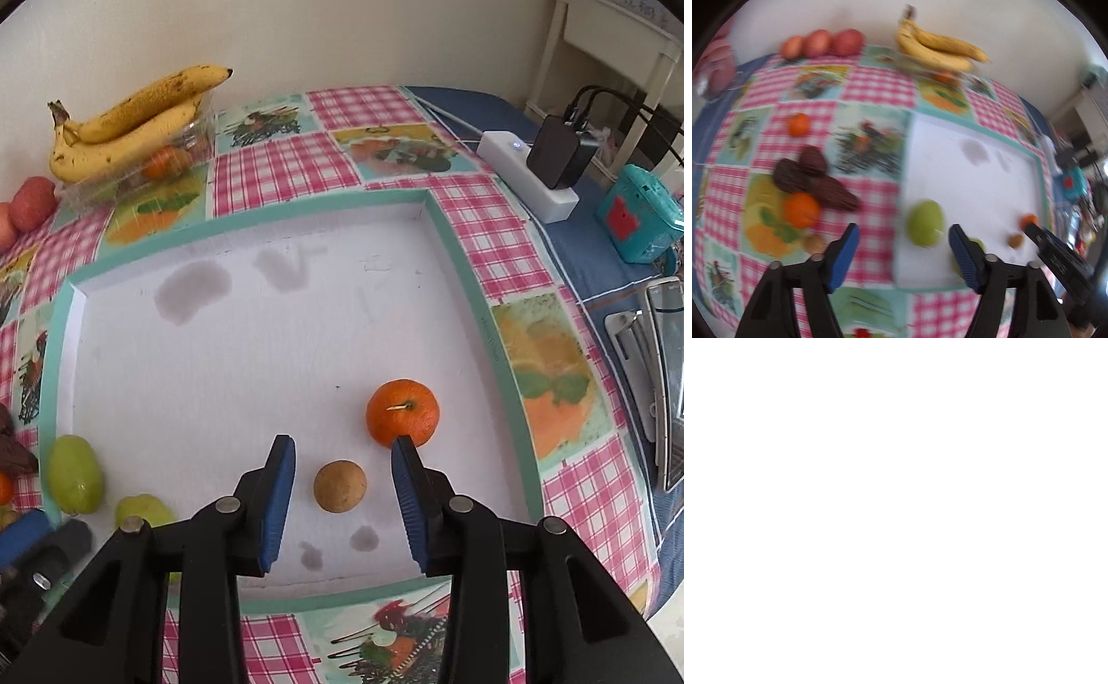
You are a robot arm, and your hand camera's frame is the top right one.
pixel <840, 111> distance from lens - 20.3 centimeters
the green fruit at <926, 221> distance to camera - 14.7 centimeters
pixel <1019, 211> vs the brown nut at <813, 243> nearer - the brown nut at <813, 243>
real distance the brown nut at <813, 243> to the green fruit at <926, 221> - 11.4 centimeters
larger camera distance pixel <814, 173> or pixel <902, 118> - pixel <902, 118>
